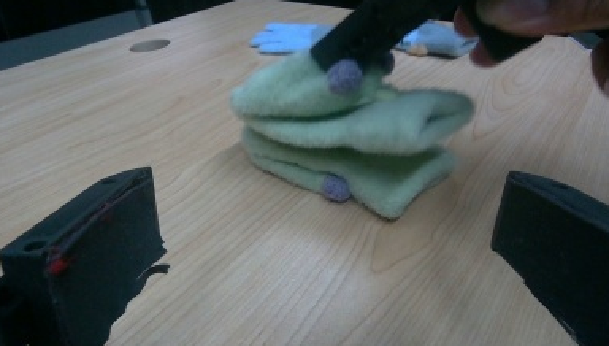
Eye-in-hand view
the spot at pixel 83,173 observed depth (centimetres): 21.8
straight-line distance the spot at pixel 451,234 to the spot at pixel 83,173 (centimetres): 22.2
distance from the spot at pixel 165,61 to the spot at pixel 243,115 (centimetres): 23.7
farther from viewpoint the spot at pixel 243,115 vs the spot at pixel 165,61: spot at pixel 165,61
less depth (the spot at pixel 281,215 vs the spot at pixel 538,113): spot at pixel 281,215
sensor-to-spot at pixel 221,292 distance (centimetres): 14.6
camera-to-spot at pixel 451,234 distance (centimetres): 16.6
